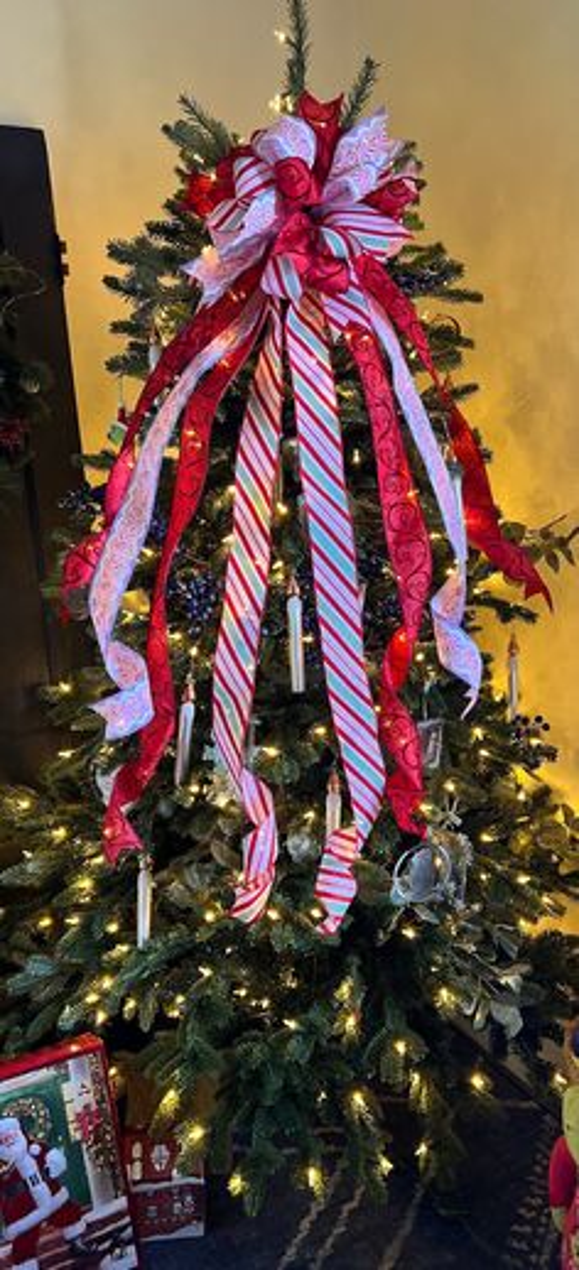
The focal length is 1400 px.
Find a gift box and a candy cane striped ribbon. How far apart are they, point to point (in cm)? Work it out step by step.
Gift box: pixel (163, 1190), depth ≈ 176.6 cm
Candy cane striped ribbon: pixel (334, 599), depth ≈ 151.6 cm
Difference across the image ≈ 77.0 cm
Depth difference = 176.6 - 151.6 = 25.0 cm
Distance = sqrt(difference across the image^2 + depth difference^2) = sqrt(77.0^2 + 25.0^2) = 81.0 cm
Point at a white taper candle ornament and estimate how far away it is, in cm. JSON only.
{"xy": [295, 638], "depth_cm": 154.9}
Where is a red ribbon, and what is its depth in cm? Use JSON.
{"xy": [158, 616], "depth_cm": 151.4}
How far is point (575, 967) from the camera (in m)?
1.859
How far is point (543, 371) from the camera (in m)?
2.054
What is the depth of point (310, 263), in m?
1.473
